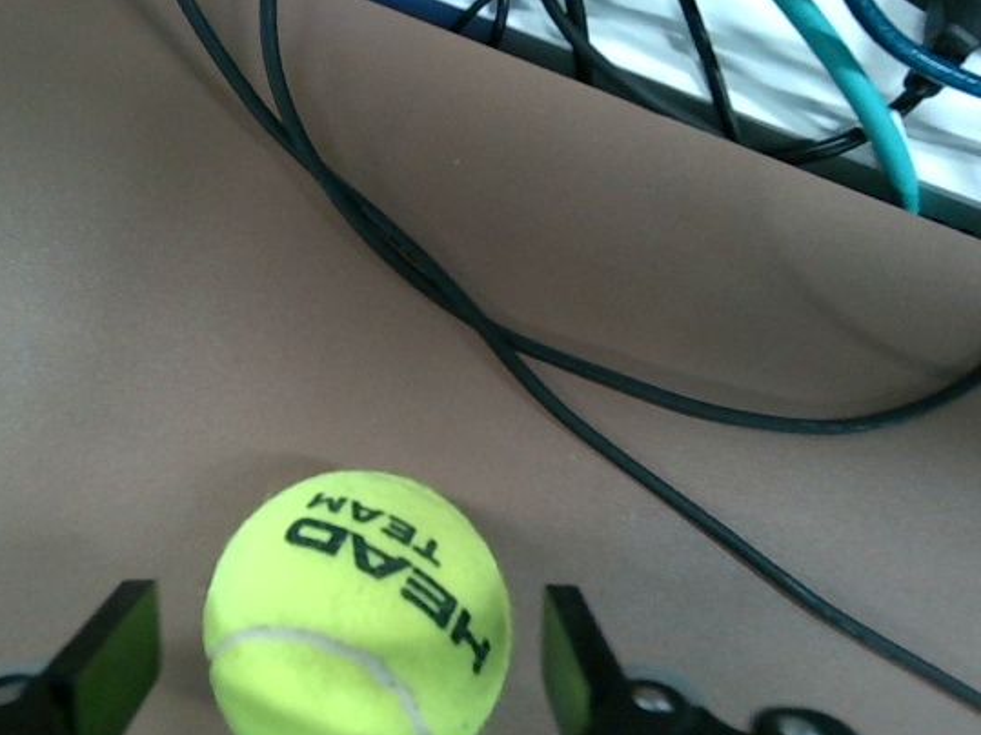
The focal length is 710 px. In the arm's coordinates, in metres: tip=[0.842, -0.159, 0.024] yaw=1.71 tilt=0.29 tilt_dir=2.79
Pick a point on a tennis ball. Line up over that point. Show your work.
Tennis ball: at (359, 610)
Going straight down, the gripper lands at: (356, 605)
Gap right in the image ≈ -0.003 m
Gap up in the image ≈ 0.006 m
Image right, in the arm's axes = (cos(yaw), sin(yaw)) = (cos(1.71), sin(1.71)) = (-0.139, 0.990)
Image up, in the arm's axes = (-sin(yaw), cos(yaw)) = (-0.990, -0.139)
Move = gap right × image right + gap up × image up = -0.003 × (-0.139, 0.990) + 0.006 × (-0.990, -0.139) = (-0.006, -0.004) m
New position = tip + move = (0.842, -0.159) + (-0.006, -0.004) = (0.836, -0.163) m
Distance to move = √((-0.006)² + (-0.004)²) = 0.007 m
Lined up already (within 0.02 m)? 0.007 < 0.02, so yes
